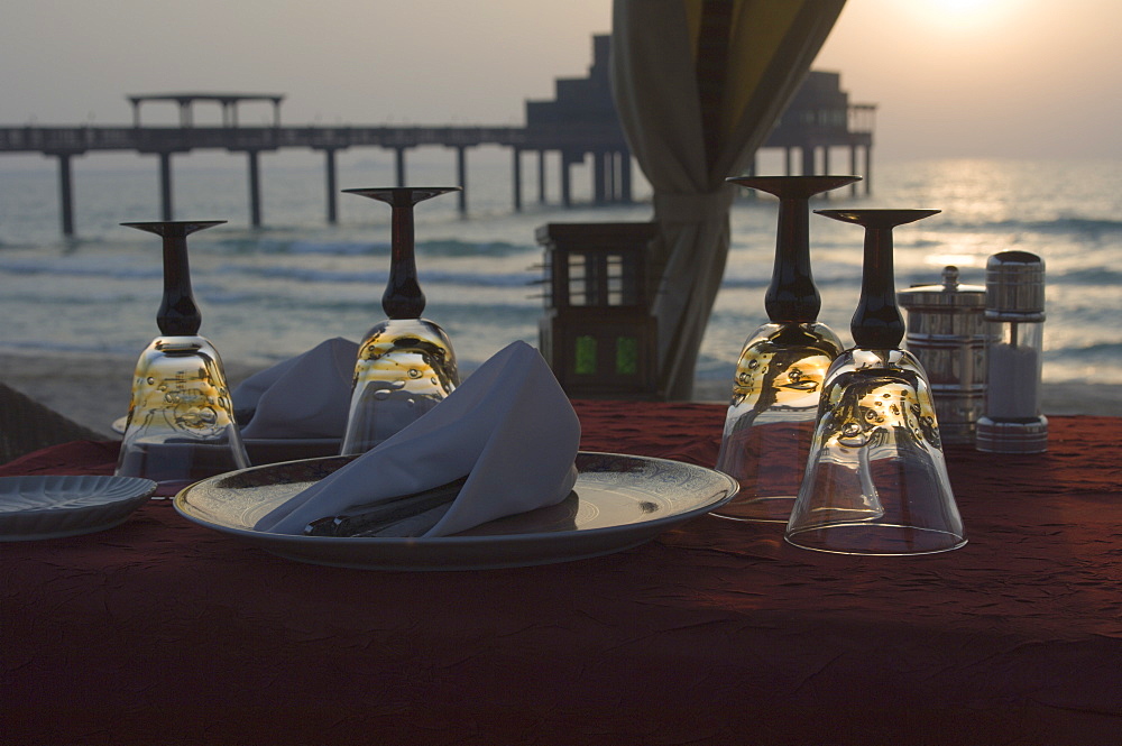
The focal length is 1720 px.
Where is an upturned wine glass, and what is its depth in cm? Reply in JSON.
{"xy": [778, 365], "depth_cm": 97.3}
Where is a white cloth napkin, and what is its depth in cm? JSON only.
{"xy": [457, 445], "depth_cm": 87.6}
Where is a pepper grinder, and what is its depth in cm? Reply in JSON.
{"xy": [1013, 355], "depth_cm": 118.3}
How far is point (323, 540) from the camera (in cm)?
82.2
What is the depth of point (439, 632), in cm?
78.7
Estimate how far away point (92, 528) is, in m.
0.94
